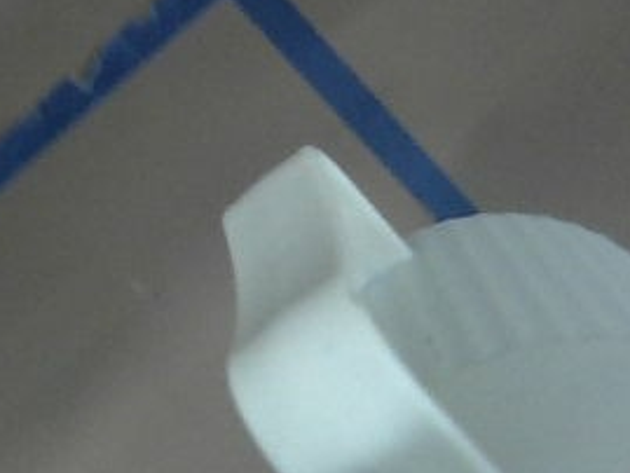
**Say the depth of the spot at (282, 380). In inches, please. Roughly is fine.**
~5 in

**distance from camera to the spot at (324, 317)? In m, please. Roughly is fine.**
~0.12 m

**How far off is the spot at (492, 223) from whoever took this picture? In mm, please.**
~198 mm

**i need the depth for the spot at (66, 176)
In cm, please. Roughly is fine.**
~26 cm

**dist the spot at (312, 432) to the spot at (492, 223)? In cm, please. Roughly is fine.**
~9 cm

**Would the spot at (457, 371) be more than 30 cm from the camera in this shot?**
Nope

